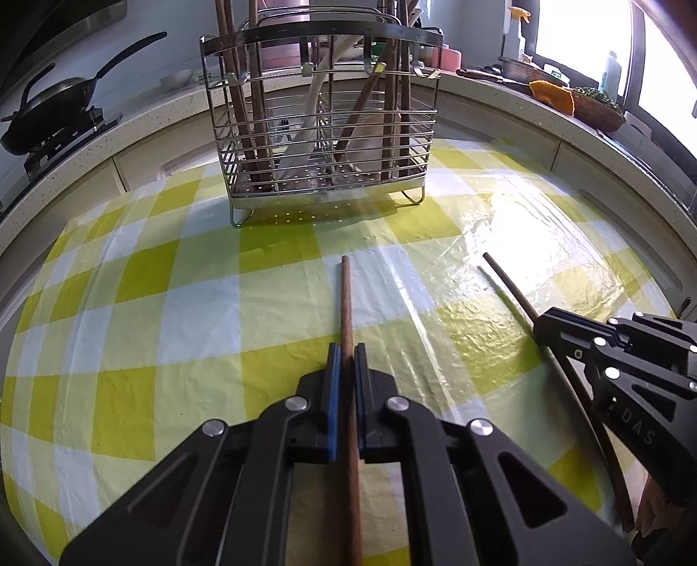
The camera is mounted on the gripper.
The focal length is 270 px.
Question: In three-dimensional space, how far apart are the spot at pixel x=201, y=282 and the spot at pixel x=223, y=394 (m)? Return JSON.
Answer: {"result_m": 0.082}

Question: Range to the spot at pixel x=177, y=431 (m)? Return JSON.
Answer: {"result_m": 0.102}

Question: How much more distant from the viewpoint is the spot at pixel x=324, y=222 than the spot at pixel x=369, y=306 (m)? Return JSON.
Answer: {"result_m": 0.050}

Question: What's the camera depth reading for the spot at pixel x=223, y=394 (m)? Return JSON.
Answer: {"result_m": 0.118}

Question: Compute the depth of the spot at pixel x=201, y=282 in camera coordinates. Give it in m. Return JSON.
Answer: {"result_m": 0.165}

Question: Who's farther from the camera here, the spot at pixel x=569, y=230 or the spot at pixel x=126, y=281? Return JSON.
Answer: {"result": "spot at pixel x=569, y=230"}

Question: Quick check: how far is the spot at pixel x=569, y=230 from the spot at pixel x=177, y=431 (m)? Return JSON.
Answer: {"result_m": 0.378}

